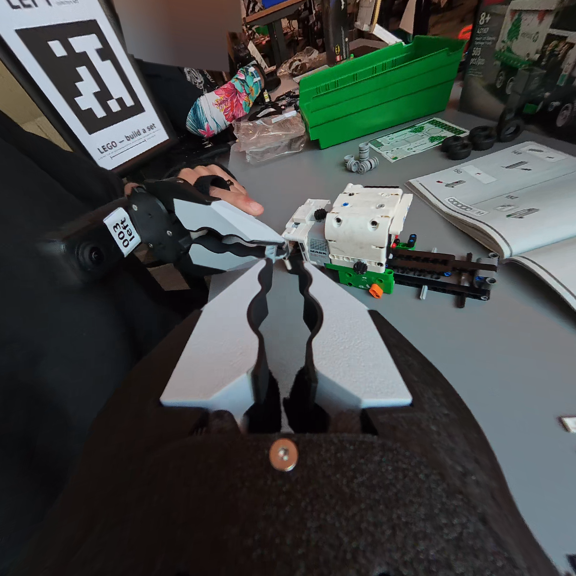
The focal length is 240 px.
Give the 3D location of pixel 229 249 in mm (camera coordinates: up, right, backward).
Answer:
(34, -52, -214)

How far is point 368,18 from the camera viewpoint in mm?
883

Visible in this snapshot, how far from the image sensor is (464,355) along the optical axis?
0.198m

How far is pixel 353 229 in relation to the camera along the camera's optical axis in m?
0.214

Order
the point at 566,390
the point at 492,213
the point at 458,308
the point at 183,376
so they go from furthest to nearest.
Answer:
the point at 492,213 > the point at 458,308 > the point at 566,390 > the point at 183,376

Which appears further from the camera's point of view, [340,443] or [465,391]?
[465,391]

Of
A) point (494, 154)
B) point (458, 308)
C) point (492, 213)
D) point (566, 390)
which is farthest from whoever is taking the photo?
point (494, 154)

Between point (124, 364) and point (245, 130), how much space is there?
598 mm

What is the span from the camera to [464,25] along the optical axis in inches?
144.35

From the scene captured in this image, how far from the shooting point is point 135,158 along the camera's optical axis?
1.867 ft

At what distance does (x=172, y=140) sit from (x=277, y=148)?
293 millimetres

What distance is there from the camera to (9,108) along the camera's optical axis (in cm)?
153.0

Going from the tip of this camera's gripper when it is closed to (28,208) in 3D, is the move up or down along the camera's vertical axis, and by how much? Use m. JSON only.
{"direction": "up", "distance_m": 0.061}

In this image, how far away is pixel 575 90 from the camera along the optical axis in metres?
0.307

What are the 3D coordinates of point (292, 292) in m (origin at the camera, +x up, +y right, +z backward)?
(-0.006, 0.005, -0.292)

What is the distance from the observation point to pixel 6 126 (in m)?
0.268

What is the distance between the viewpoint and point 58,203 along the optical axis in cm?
26.0

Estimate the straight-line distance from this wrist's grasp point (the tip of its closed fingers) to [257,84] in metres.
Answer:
1.110

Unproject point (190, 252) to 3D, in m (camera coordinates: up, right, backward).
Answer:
(0.035, -0.094, -0.235)

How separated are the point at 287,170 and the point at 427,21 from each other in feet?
13.685

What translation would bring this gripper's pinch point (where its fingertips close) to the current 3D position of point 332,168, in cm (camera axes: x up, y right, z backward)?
(21.8, 8.7, -31.8)

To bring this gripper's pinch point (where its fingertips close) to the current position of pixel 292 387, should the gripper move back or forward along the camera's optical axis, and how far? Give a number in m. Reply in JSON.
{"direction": "forward", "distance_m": 0.066}

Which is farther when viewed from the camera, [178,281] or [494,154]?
[178,281]

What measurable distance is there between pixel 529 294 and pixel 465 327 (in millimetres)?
66

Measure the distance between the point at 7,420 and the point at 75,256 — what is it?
0.128 meters

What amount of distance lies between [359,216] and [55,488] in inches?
12.99
